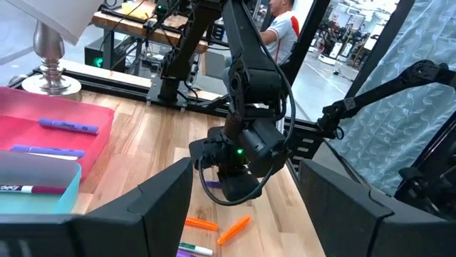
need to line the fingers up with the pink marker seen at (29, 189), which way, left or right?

Left.

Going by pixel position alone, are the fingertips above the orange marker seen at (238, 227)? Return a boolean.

True.

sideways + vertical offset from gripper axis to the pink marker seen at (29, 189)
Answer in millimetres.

Left: 336 mm, down: 161 mm.

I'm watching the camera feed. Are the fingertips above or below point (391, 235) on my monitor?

Above.

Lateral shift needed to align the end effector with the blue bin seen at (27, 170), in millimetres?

Left: 337 mm.

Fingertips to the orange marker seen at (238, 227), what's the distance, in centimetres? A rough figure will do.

~36 cm.

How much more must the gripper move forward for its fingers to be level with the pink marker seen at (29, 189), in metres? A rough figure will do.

~0.22 m.

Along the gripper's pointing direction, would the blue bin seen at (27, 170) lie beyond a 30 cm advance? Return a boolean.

False

